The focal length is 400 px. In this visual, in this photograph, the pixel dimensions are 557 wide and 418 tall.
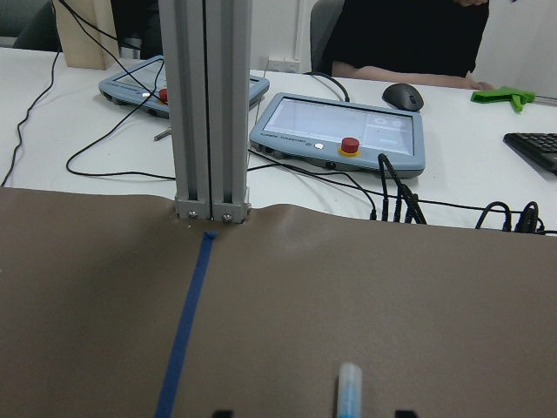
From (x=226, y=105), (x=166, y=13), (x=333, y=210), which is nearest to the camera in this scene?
(x=166, y=13)

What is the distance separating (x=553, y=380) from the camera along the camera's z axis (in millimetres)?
288

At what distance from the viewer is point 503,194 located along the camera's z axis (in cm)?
66.7

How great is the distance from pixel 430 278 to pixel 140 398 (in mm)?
253

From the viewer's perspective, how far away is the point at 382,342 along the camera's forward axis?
0.994ft

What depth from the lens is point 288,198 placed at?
2.013ft

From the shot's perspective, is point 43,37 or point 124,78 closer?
point 124,78

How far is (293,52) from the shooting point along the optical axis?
7.297ft

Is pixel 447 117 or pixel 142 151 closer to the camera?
pixel 142 151

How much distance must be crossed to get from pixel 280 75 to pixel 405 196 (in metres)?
0.653

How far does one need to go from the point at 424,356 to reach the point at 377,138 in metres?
0.488

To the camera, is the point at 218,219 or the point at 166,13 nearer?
the point at 166,13

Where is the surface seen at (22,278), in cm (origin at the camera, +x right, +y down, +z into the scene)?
(-20.8, 5.7, 32.5)

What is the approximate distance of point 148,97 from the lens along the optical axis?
2.557ft

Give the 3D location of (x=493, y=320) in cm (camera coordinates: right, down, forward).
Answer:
(17.5, 9.2, 32.7)

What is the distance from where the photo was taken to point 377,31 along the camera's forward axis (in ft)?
3.565

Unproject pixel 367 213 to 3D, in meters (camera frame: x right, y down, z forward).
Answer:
(0.132, 0.009, 0.597)

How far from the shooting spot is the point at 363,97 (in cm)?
94.6

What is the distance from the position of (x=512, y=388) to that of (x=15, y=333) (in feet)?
1.166

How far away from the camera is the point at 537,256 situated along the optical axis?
15.39 inches

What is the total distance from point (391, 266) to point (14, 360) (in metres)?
0.301

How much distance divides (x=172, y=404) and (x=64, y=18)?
91.8 centimetres

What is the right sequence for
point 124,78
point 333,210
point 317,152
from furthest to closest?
1. point 124,78
2. point 317,152
3. point 333,210
